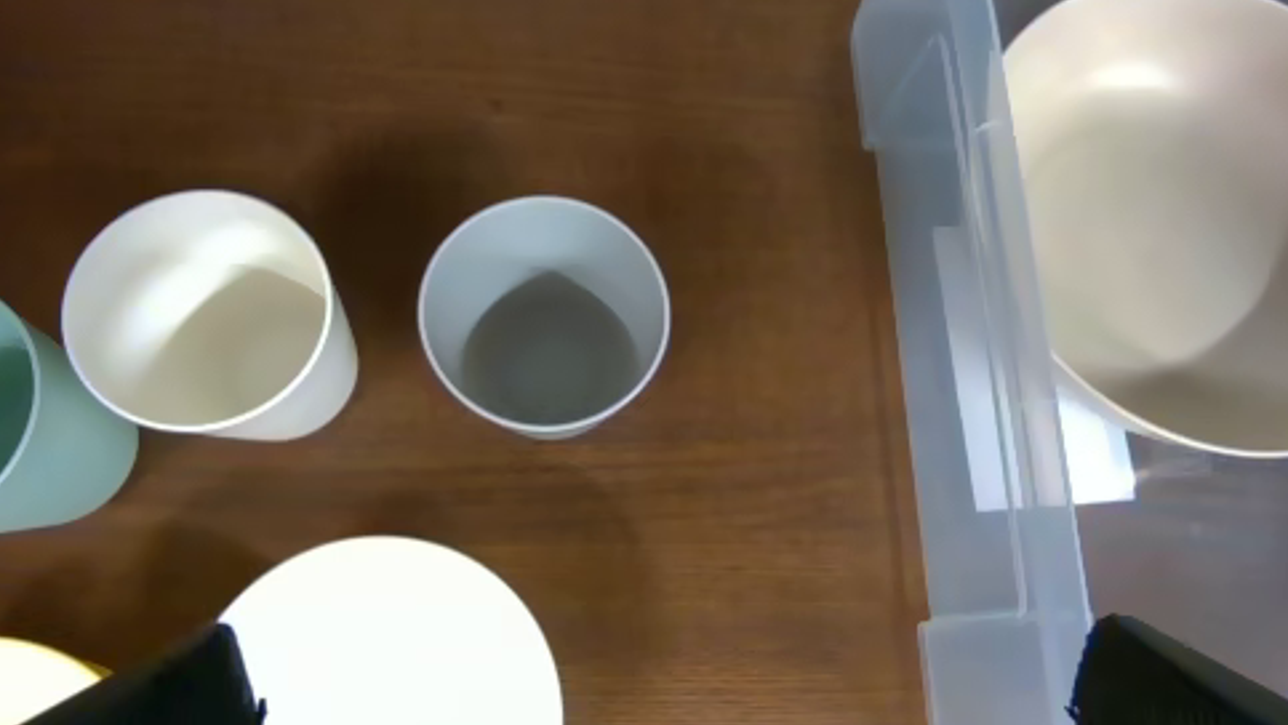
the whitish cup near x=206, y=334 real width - 8.1 centimeters
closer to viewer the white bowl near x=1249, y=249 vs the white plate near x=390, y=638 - the white plate
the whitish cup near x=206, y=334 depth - 32.2 centimeters
